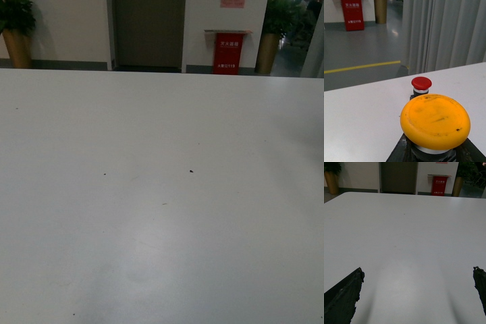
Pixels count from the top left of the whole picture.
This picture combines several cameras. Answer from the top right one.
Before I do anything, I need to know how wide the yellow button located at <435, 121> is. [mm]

36 millimetres.

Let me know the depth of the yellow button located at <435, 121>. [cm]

8.4 centimetres.

